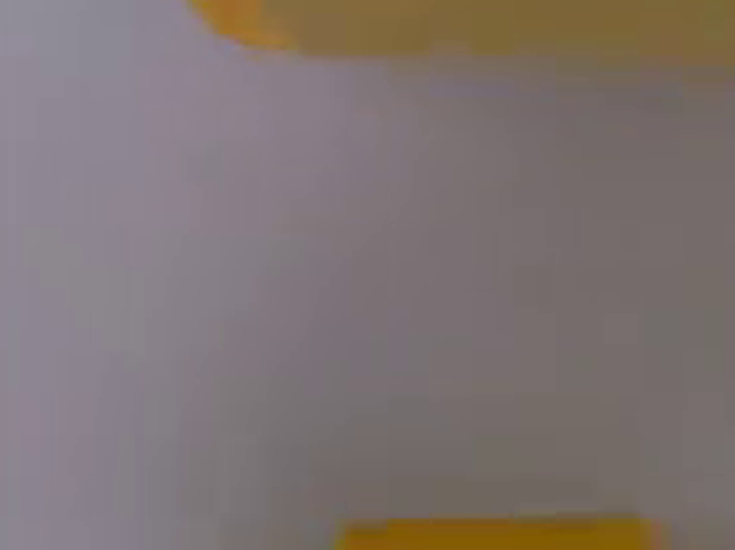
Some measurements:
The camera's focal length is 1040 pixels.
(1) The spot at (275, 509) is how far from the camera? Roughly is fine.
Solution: 4 inches
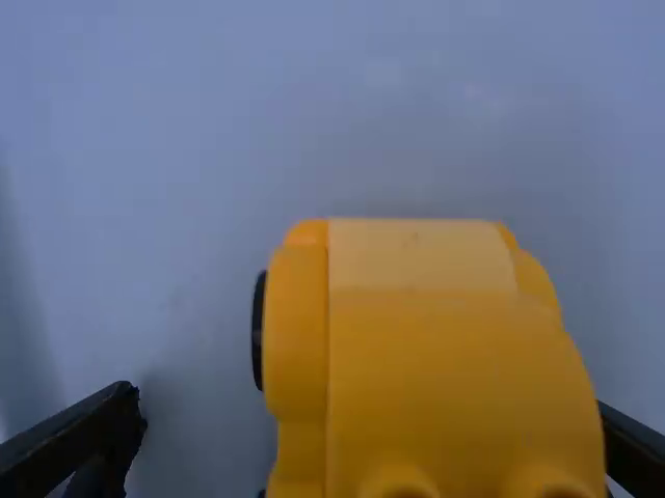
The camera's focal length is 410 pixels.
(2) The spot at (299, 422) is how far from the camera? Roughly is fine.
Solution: 3 inches
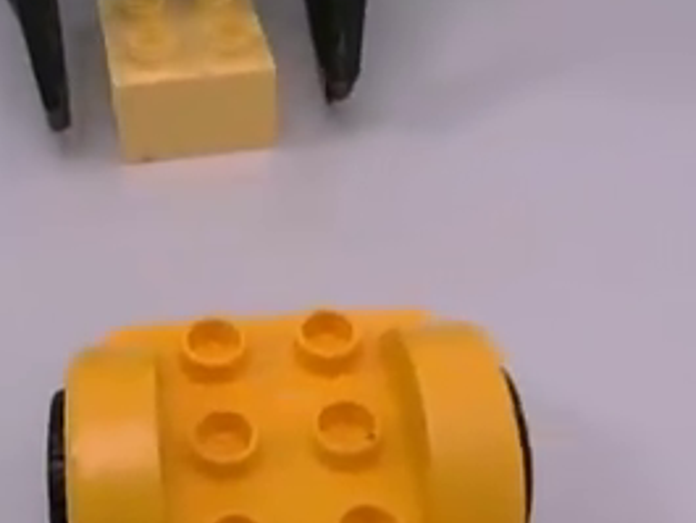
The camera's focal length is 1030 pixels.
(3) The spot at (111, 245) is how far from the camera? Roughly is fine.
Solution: 7 inches
